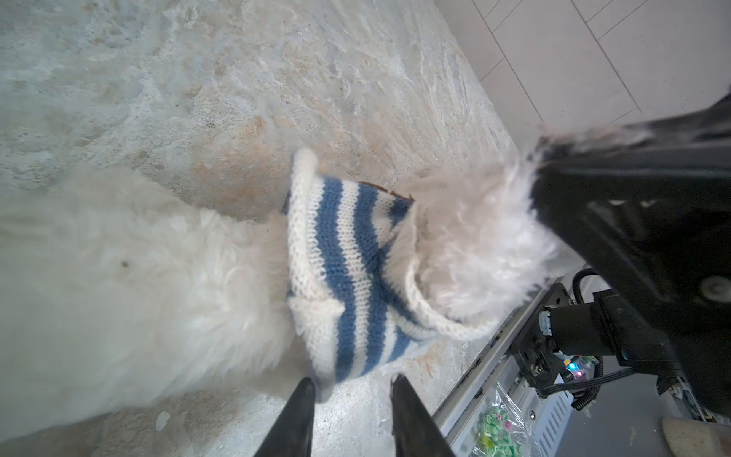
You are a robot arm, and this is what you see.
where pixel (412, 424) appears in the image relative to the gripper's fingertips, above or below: below
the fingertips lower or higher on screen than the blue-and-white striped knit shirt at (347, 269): lower
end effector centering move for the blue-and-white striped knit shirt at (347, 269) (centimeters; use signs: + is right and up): -0.1, 3.8
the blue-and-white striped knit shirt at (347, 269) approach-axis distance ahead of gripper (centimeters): 1.8
